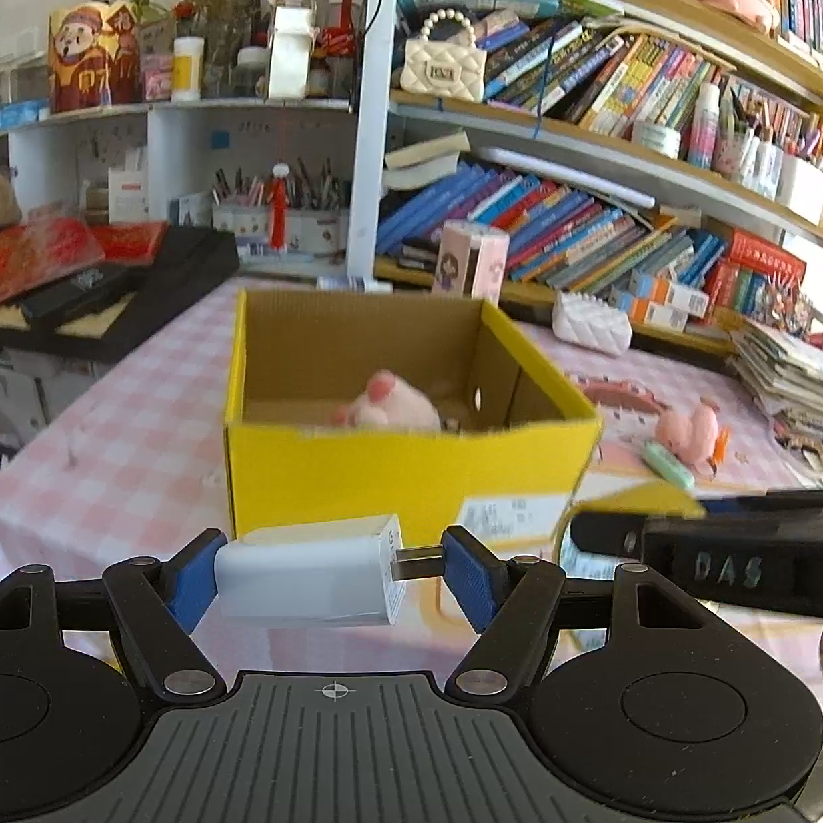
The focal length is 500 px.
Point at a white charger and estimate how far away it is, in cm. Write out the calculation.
Location: (313, 580)
Edges: (215, 573), (391, 569)
Span in the image = sqrt((391 - 215)**2 + (573 - 569)**2) = 176 px
True span ~ 4.5 cm
Depth = focal length * true span / span in the image = 500 * 4.5 / 176 = 12.8 cm
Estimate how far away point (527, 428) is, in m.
0.284
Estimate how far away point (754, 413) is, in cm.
58.4
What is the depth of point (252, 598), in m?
0.123
